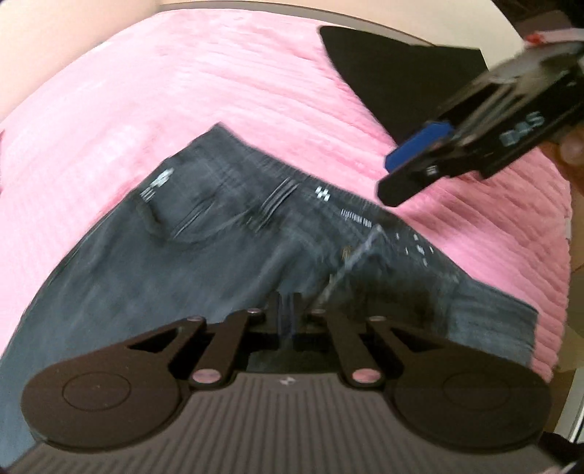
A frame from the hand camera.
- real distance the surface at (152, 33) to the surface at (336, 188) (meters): 0.68
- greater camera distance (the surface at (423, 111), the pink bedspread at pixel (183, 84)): pink bedspread at pixel (183, 84)
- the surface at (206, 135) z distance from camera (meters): 0.24
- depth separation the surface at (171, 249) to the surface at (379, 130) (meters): 0.06
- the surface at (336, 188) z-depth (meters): 0.21
